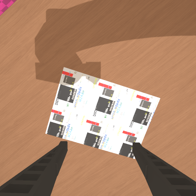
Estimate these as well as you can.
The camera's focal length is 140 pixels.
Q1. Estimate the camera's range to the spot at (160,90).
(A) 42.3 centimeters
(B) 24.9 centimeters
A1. (A)

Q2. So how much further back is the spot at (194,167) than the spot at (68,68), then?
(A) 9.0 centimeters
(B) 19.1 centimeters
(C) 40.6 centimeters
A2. (A)

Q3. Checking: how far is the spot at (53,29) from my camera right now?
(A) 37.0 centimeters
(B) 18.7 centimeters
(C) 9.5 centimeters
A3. (A)

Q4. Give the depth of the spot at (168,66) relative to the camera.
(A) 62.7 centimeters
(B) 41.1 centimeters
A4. (B)

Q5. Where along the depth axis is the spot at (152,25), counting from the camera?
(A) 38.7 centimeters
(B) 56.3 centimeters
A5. (A)

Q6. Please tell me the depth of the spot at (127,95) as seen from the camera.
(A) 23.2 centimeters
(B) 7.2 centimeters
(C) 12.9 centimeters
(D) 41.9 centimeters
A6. (D)

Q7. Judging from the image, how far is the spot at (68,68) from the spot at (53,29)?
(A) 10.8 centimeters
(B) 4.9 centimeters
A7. (A)

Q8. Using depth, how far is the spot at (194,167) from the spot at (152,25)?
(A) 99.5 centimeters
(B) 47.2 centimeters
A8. (B)

